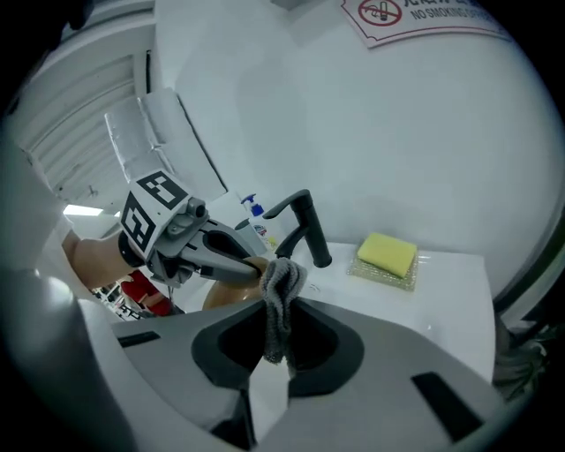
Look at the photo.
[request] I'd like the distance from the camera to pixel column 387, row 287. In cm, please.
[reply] 19.2 cm
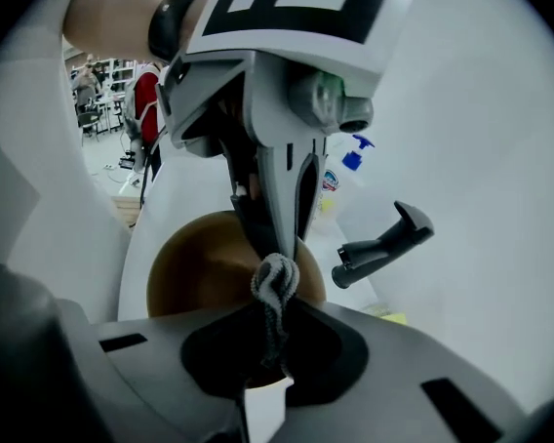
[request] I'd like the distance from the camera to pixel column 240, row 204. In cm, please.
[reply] 9.9 cm
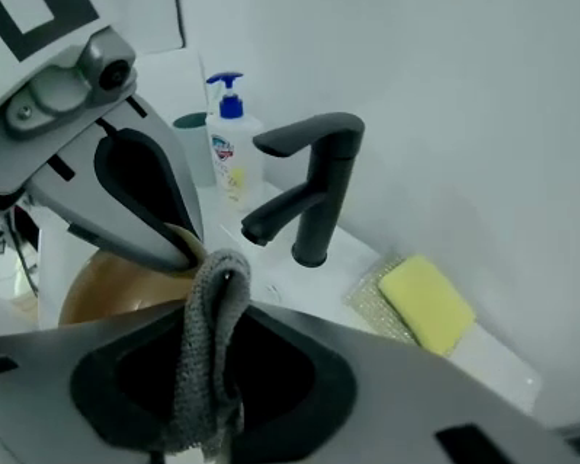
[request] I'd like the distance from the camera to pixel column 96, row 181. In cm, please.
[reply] 7.3 cm
